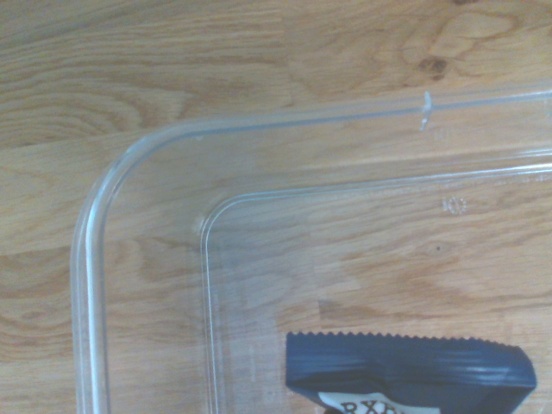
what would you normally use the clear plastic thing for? It's normally used for storing or holding things.
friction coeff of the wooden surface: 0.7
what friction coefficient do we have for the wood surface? 0.7
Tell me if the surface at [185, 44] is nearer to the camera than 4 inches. No.
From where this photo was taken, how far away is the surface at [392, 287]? 9 inches.
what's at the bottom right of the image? a dark blue packet with a serrated edge
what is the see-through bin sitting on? a wood-grain surface
